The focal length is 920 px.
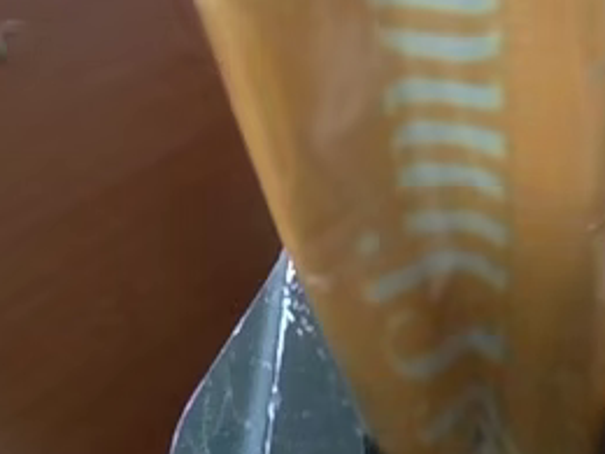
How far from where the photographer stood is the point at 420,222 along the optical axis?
0.057 metres

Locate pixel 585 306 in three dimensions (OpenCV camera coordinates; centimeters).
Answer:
(1.8, 0.5, 5.8)

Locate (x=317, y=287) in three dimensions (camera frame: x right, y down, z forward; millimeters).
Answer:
(1, 4, 60)

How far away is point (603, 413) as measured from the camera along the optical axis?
2.44 inches

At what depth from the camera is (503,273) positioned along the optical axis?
57mm

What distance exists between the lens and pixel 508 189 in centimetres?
5.5

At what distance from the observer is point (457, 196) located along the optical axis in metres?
0.056

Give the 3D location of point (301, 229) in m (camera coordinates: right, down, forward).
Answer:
(0.000, 0.000, 0.058)

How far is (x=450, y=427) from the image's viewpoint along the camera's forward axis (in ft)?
0.203

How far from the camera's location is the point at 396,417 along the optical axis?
0.062 meters

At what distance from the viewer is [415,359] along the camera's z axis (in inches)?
2.37

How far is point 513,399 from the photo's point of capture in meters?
0.060
